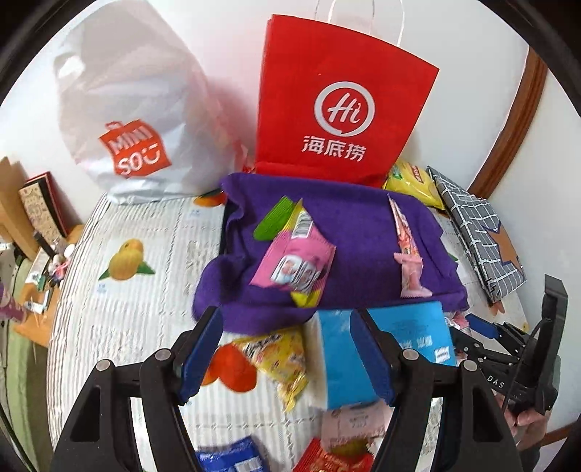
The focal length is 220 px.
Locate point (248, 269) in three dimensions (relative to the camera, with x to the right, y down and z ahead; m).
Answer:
(-0.044, 0.020, 0.255)

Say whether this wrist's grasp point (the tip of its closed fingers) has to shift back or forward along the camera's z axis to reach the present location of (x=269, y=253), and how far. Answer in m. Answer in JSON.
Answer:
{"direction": "forward", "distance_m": 0.072}

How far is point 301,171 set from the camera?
328 mm

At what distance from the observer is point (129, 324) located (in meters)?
0.194

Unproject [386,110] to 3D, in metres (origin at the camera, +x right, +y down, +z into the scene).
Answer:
(0.138, -0.196, 0.241)

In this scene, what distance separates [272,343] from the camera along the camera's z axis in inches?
7.25

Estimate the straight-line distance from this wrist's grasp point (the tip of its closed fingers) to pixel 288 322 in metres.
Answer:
0.083

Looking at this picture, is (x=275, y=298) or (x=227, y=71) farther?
(x=227, y=71)

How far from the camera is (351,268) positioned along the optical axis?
280 mm

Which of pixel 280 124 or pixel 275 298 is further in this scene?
pixel 280 124

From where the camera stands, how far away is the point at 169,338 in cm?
19.7

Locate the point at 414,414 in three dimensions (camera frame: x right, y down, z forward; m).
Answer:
(0.038, 0.048, 0.044)

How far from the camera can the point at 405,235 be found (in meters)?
0.313

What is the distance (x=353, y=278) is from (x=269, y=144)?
21.7cm

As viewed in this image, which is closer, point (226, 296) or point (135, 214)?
point (226, 296)

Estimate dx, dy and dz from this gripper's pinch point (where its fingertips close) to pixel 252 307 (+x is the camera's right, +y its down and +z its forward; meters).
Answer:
(-0.031, 0.015, 0.066)

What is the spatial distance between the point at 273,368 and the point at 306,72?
0.312m

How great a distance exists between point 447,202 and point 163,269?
52.8 cm

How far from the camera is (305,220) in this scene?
0.742 ft

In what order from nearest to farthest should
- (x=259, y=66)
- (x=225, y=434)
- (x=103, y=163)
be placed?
1. (x=225, y=434)
2. (x=103, y=163)
3. (x=259, y=66)

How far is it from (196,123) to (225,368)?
0.897 ft

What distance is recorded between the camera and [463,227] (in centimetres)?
34.2

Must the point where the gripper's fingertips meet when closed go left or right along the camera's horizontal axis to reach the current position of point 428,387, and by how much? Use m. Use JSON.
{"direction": "right", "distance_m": 0.047}

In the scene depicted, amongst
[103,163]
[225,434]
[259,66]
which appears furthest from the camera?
[259,66]

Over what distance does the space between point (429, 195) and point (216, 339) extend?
0.471m

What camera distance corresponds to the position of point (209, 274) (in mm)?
206

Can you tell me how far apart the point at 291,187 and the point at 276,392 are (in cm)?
27.2
